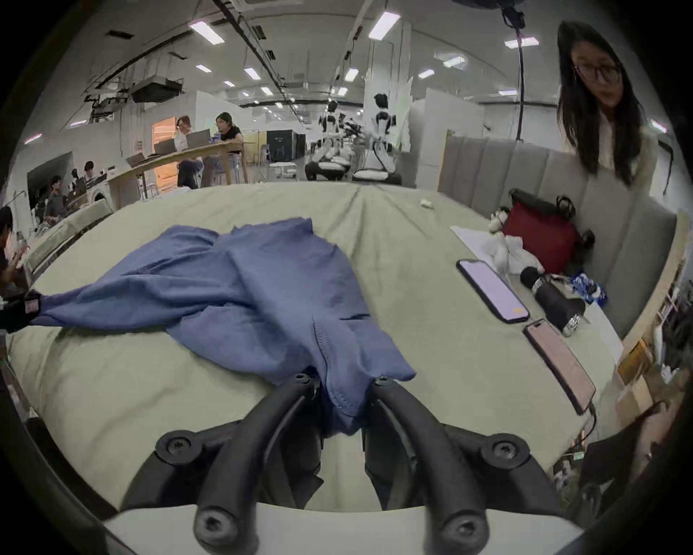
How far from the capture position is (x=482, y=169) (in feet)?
2.166

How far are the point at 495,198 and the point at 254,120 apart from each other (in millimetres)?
8794

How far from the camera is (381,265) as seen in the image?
1.073 ft

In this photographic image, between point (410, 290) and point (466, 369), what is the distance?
0.437ft

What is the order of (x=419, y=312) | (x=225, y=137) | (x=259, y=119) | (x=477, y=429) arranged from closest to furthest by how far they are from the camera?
(x=477, y=429) → (x=419, y=312) → (x=225, y=137) → (x=259, y=119)

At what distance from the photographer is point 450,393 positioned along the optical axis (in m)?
0.158

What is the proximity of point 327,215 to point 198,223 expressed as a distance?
13.84 inches

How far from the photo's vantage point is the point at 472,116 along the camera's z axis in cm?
204.6

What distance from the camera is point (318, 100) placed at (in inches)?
230.75

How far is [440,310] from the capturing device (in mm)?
251

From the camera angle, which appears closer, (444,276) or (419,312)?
(419,312)

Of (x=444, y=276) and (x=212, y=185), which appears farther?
(x=212, y=185)

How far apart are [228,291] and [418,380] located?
21.7 centimetres

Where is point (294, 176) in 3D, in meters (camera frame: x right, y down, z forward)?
(-1.048, -2.033, 3.742)

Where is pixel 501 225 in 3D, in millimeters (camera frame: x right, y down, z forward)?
(483, -164, 510)

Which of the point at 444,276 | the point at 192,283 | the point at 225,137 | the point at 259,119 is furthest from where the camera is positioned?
the point at 259,119

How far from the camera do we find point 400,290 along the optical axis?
0.918 ft

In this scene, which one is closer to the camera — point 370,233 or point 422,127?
point 370,233

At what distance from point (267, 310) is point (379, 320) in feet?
0.424

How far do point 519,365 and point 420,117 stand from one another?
135.12 inches

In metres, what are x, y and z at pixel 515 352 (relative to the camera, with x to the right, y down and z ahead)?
(0.215, 0.095, 0.193)

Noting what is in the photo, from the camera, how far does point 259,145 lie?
19.880 ft

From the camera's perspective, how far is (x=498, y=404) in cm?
14.2
